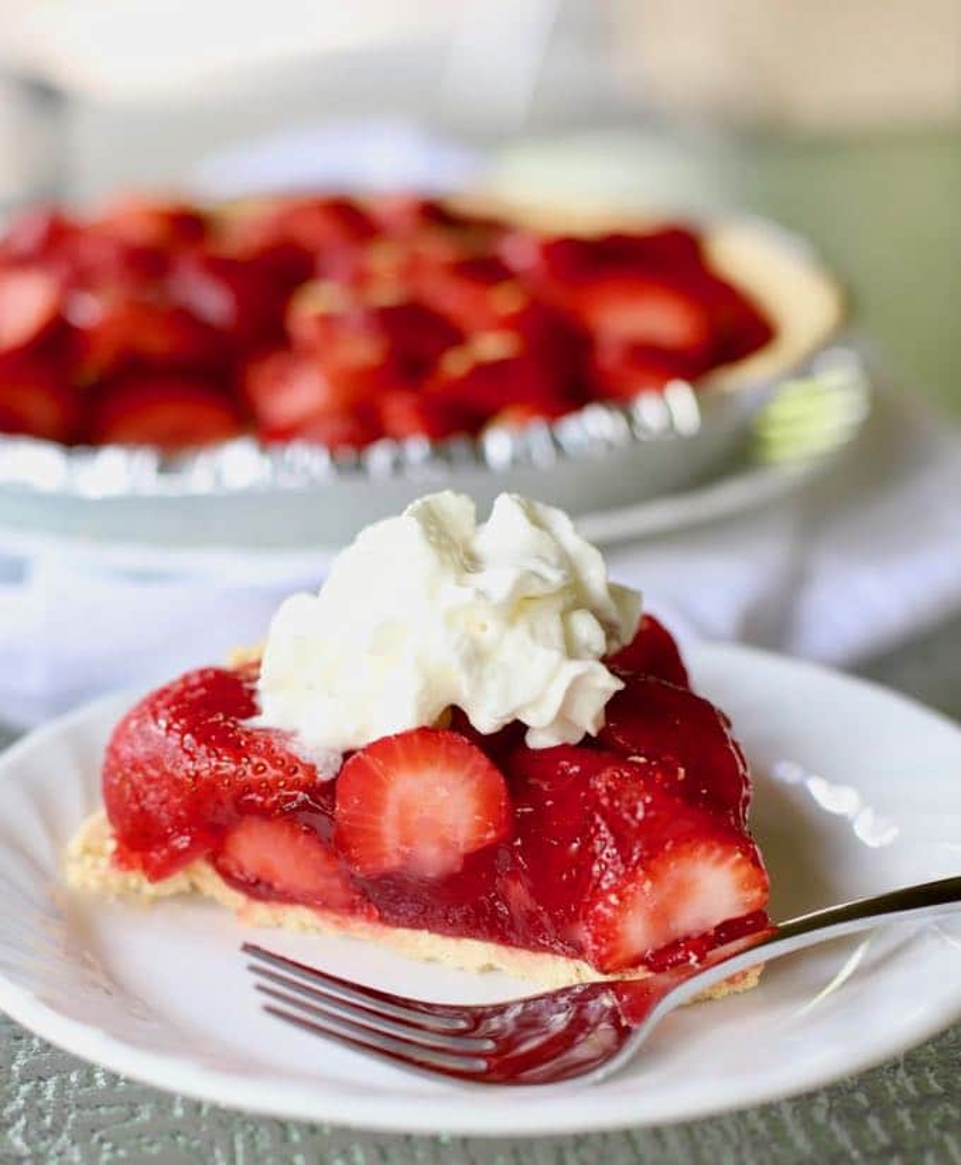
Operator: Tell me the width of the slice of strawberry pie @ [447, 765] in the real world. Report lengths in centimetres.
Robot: 10.0 cm
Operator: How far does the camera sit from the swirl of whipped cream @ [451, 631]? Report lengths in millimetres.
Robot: 412 mm
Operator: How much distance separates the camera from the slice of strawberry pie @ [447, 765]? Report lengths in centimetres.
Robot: 40.7 cm
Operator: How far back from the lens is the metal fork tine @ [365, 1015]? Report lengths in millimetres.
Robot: 390 mm
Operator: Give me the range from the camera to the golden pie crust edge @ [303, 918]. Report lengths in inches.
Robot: 17.1 in
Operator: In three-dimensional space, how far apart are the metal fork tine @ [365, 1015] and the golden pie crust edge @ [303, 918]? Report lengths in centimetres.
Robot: 4.6 cm
